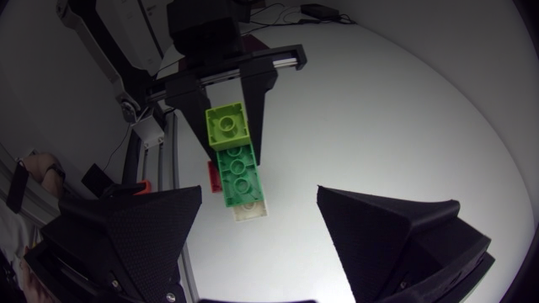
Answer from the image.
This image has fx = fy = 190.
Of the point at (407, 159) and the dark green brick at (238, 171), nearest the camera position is the dark green brick at (238, 171).
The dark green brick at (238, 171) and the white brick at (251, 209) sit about 3.4 cm from each other.
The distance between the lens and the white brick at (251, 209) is 15.9 cm.
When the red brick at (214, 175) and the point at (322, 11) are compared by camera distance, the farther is the point at (322, 11).
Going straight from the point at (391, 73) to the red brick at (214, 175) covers 56.3 cm.
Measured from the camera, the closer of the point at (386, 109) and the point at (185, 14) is the point at (185, 14).
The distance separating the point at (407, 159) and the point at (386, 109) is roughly 13.6 cm.
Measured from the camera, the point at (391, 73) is 45.2 cm away.
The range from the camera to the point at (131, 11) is 157.8 cm.
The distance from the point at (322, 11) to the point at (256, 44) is 45.2 cm.
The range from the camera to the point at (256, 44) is 68.1 cm.
